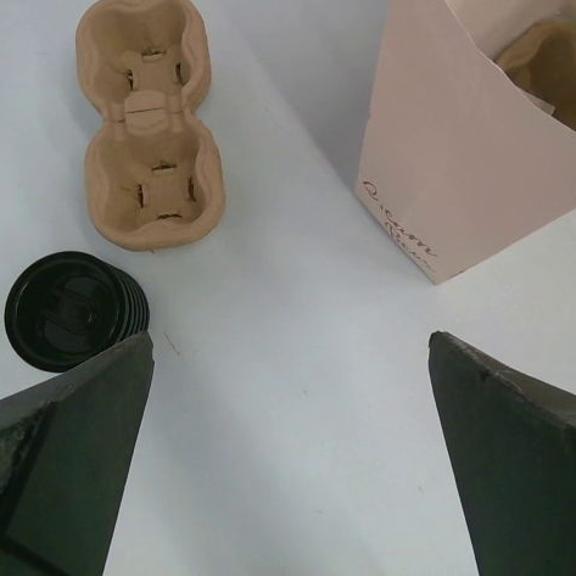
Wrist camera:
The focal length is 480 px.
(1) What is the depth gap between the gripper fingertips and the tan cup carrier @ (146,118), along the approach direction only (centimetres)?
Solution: Still 26.1 centimetres.
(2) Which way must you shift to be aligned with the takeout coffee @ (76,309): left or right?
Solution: Easy: left.
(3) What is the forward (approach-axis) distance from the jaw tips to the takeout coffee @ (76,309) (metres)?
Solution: Approx. 0.137 metres.
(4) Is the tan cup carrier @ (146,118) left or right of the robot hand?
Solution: Hmm, left.
